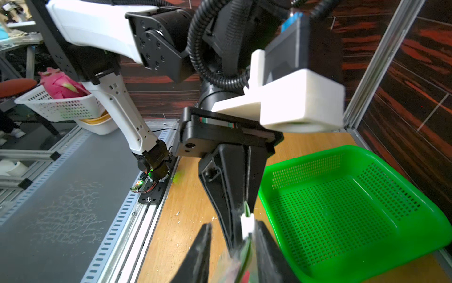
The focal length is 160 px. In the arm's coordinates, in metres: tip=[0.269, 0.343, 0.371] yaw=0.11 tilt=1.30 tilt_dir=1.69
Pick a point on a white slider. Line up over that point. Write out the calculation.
White slider: pixel (246, 225)
Spot straight below the gripper: (230, 249)
Offset right in the image ~ 0.011 m
Offset up in the image ~ 0.011 m
Image right, in the arm's axes = (cos(yaw), sin(yaw)) = (cos(0.11), sin(0.11)) = (0.994, 0.110)
Image up, in the arm's axes = (-sin(yaw), cos(yaw)) = (-0.110, 0.994)
Move = offset right * image right + offset up * image up = 0.011 * (0.994, 0.110) + 0.011 * (-0.110, 0.994) = (0.010, 0.012) m
New position = tip + move = (0.269, 0.343) + (0.010, 0.012) = (0.279, 0.355) m
Length of the move = sqrt(0.010**2 + 0.012**2) = 0.016 m
Lined up before the move (within 0.02 m)? 0.016 < 0.02, so yes
